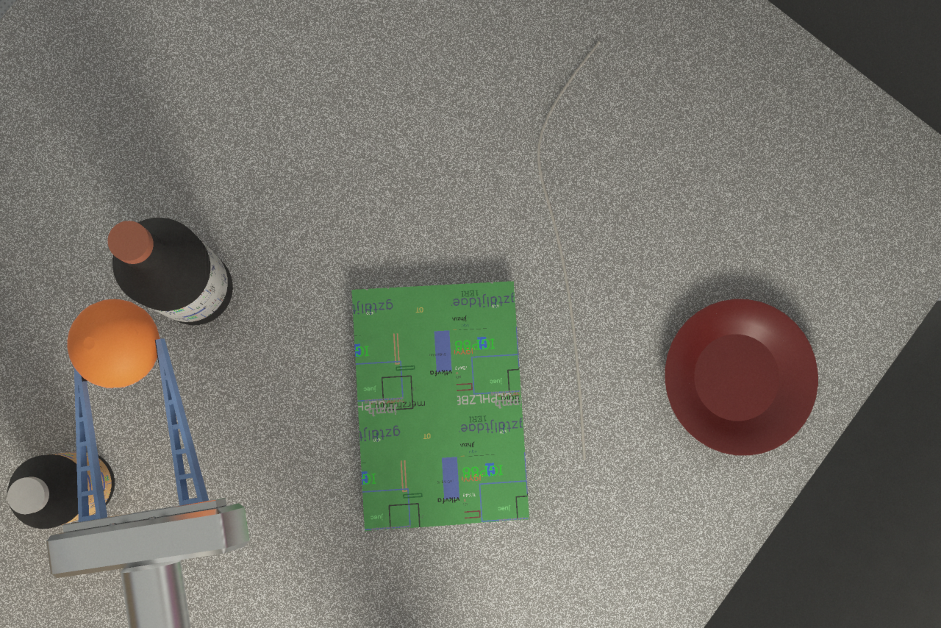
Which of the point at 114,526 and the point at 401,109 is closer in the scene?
the point at 114,526

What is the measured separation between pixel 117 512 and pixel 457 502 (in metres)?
0.33

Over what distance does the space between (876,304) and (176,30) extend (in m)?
0.78

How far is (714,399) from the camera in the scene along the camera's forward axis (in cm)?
117.2

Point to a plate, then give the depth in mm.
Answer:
(741, 377), 1176 mm

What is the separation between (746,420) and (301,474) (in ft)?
1.50

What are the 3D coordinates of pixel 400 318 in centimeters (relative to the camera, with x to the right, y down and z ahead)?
(-7.0, 0.5, 114.1)

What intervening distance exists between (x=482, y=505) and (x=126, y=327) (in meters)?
0.43

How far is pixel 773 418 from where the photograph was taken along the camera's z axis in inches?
46.04

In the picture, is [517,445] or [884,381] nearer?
[517,445]

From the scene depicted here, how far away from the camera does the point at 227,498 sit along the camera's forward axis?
1.13m

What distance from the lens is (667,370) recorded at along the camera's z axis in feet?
3.79

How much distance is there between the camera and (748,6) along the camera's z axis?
1.22 m

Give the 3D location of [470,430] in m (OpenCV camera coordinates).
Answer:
(0.000, 0.116, 1.136)

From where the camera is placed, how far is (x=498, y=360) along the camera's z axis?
114.5 cm

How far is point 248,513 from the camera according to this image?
44.48 inches

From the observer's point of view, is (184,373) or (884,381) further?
(884,381)

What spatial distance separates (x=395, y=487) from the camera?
1.13 metres
